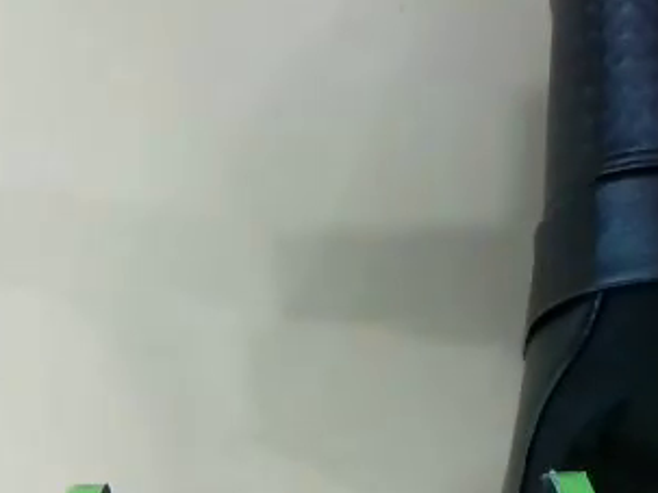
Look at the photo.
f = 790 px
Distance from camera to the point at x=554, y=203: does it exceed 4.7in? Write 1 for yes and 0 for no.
1
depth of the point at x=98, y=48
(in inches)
9.3
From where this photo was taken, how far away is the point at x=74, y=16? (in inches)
9.2
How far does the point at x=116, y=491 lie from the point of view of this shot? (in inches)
11.6
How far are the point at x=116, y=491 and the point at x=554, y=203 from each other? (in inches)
8.6
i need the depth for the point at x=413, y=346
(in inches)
9.7
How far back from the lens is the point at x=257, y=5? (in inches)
8.7
